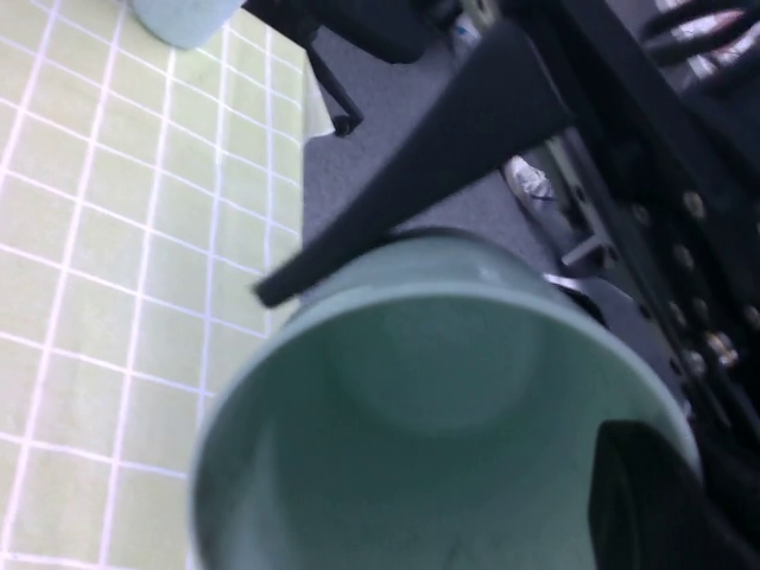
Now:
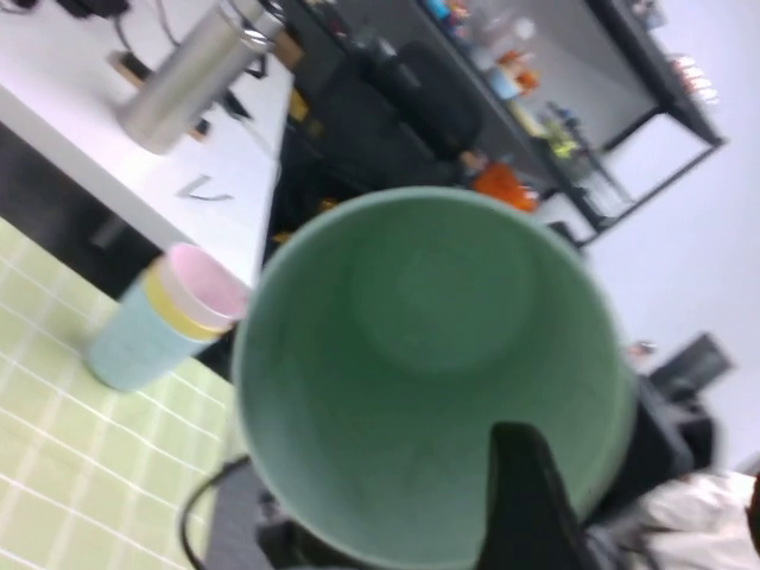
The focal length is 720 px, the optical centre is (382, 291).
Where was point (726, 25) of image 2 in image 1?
out of view
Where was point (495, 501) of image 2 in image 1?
on the gripper
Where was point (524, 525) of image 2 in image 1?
on the gripper
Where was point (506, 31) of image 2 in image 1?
out of view
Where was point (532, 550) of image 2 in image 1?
on the gripper
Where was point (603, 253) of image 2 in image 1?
out of view
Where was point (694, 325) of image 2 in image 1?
out of view
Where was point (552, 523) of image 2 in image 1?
on the gripper
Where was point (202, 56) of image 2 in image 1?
out of view
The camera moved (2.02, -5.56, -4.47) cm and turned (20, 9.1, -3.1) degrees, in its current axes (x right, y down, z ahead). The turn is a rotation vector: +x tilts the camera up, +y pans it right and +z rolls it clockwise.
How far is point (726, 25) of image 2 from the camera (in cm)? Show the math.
Same point in image 1: out of view, so can't triangulate
Depth ~ 223.3 cm
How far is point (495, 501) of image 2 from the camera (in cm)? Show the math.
Same point in image 1: it moves with the camera, so can't triangulate
Depth ~ 8.8 cm
